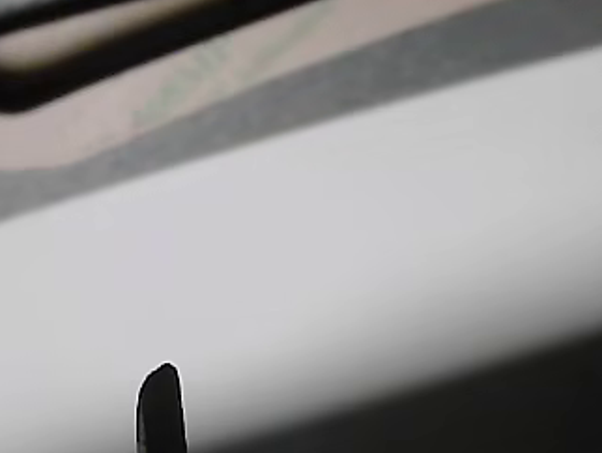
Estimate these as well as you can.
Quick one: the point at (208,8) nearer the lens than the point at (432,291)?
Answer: Yes.
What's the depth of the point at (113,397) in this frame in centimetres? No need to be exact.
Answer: 29 cm.
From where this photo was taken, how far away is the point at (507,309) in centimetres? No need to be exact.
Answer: 30 cm.
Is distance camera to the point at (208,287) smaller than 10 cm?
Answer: No.
